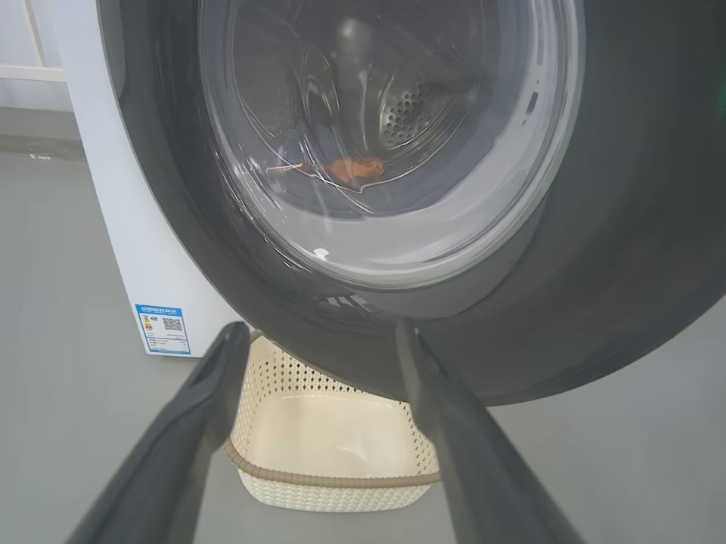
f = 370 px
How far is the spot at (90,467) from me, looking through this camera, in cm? Around 43.1 cm.
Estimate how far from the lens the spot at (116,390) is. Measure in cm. Around 51.6 cm.
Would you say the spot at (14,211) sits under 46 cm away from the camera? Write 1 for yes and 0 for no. 0
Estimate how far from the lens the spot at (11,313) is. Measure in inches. Around 22.8 in.
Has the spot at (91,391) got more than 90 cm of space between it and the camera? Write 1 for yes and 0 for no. 0
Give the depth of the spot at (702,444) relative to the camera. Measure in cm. Around 62.4 cm.
